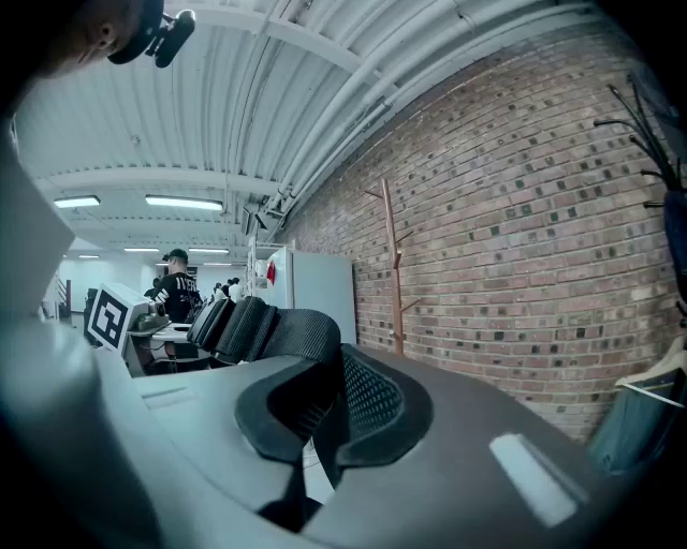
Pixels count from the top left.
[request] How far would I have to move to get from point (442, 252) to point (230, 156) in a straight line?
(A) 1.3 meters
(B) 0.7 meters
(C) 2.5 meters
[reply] (C)
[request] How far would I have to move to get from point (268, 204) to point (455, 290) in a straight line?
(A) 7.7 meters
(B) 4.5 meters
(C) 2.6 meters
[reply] (C)
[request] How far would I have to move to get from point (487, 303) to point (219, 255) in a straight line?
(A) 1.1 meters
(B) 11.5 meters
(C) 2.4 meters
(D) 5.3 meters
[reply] (D)
